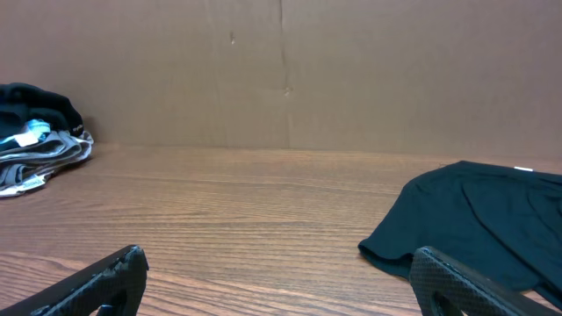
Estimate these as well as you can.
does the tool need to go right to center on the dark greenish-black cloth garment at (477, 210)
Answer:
Yes.
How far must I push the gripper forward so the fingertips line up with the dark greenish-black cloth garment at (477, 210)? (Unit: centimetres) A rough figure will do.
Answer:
26
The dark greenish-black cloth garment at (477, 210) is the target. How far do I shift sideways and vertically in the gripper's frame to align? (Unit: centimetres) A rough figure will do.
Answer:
28 right; 16 down
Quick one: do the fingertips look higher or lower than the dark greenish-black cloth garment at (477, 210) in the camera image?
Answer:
Lower.
